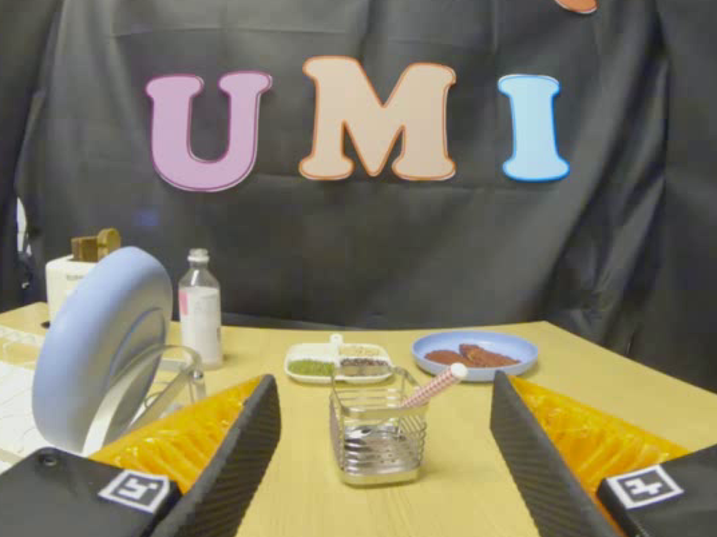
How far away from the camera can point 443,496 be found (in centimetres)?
34.4

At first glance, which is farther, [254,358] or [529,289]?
[529,289]

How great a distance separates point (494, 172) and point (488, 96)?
0.715ft

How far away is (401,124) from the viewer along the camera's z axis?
952mm

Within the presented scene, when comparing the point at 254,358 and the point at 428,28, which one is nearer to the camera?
the point at 254,358

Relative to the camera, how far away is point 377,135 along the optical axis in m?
0.955

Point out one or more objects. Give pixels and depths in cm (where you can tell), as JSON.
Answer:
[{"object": "small wire basket", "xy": [377, 434]}, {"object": "white toaster-like box", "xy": [78, 271]}, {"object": "pink striped handle", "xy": [434, 386], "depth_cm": 31.9}, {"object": "pale blue plate", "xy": [105, 347]}, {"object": "clear bottle", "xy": [199, 309]}, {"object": "small white tray", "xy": [339, 364], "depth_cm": 66.4}]

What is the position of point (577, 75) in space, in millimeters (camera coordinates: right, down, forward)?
(567, -564, 928)

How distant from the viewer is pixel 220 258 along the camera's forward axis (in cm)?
100.6

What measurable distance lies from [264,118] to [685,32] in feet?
3.811

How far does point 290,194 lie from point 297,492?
76.7 centimetres

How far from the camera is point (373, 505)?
33.5 centimetres

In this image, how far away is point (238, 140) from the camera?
933mm

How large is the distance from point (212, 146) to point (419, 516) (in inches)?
35.82

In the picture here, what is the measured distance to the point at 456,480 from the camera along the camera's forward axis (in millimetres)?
369

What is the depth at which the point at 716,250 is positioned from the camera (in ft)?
2.528

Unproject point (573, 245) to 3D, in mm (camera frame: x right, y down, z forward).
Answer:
(528, -54, 990)

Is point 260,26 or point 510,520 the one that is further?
point 260,26
